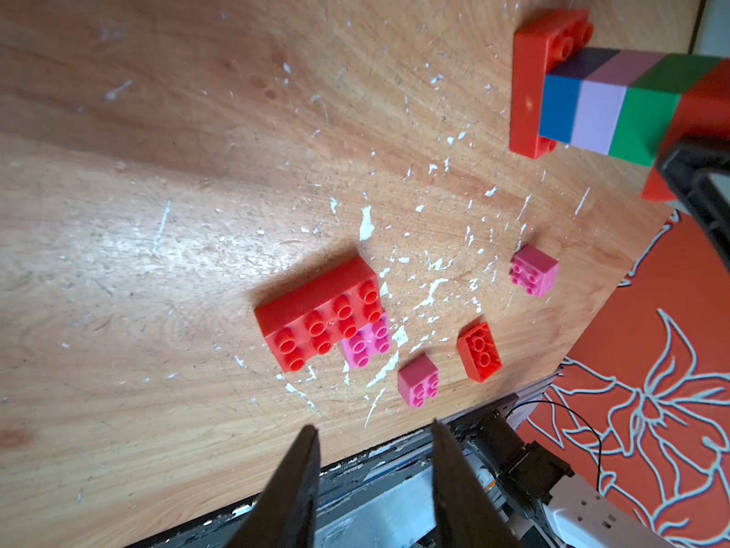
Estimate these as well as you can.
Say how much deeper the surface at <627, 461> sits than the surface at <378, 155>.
~46.1 centimeters.

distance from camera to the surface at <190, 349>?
~14.9 centimeters.

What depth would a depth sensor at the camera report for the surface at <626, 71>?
~13.0 centimeters.

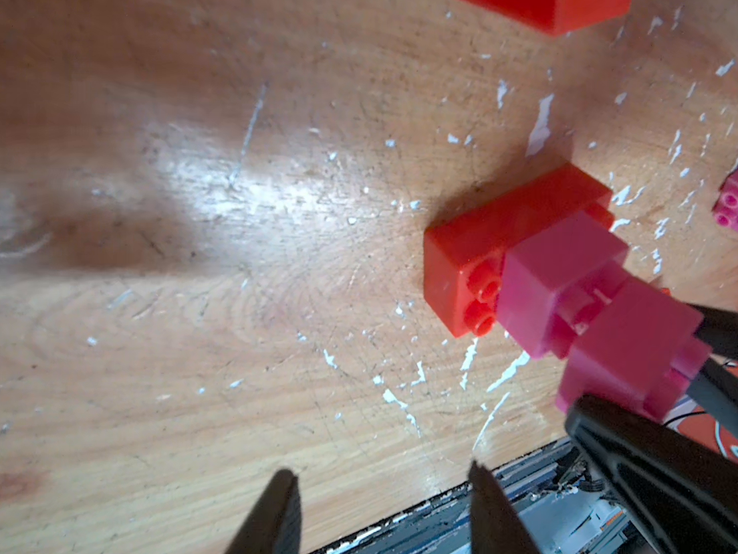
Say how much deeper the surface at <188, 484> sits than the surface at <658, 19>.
~2.3 centimeters.

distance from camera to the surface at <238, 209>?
~10.2 centimeters.

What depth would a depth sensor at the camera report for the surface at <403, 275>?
~14.6 centimeters.

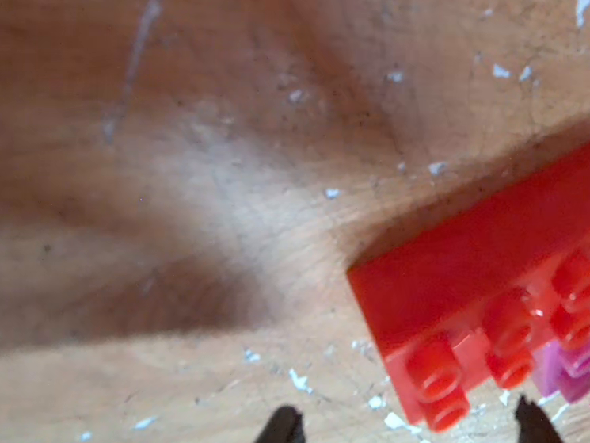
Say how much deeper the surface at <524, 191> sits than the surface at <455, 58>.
~2.5 centimeters.

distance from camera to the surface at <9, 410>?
~10.2 centimeters.

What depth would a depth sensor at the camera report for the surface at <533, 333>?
~10.6 centimeters.

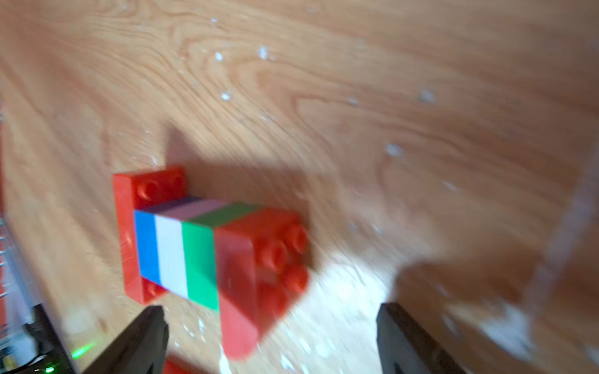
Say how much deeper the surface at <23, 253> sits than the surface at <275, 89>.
~29.2 centimeters.

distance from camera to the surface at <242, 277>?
~9.9 centimeters.

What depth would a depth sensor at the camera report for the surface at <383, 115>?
~9.6 centimeters.

